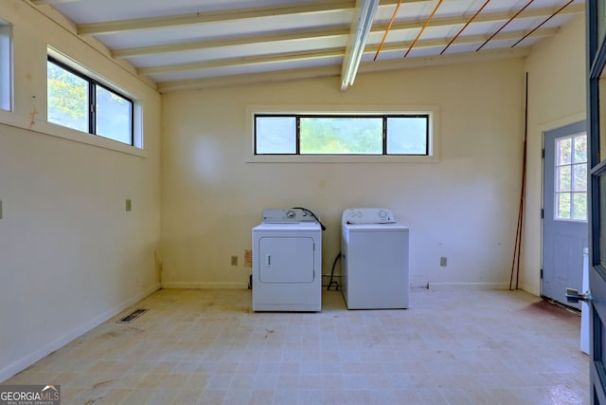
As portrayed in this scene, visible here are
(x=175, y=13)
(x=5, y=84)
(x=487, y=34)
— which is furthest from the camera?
(x=487, y=34)

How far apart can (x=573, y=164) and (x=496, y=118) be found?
998 millimetres

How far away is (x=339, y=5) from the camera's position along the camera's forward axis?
7.84 ft

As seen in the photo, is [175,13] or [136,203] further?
[136,203]

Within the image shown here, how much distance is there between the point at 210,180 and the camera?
371cm

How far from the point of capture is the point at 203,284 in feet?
12.2

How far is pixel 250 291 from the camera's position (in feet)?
11.9

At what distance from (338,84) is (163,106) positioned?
2.23 m

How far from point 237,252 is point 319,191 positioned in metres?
1.30

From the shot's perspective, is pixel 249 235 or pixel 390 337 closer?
pixel 390 337

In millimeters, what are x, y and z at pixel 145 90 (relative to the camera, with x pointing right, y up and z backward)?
(-1815, 1286, -3383)

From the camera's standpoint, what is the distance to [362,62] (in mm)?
3541

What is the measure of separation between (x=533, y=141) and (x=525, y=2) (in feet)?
5.12

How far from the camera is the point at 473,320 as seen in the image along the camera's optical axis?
2.77 m

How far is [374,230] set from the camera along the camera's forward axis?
301cm

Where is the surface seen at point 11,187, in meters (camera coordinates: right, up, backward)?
(-1.88, 0.10, -1.89)

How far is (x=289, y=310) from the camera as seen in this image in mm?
2975

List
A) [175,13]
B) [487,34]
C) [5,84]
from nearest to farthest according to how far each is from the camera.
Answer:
[5,84]
[175,13]
[487,34]

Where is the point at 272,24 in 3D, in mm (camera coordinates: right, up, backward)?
(-270, 1561, -2576)

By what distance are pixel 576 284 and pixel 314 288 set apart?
104 inches

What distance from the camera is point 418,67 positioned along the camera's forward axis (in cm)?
368

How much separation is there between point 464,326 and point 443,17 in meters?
2.88

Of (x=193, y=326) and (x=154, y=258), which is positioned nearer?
(x=193, y=326)
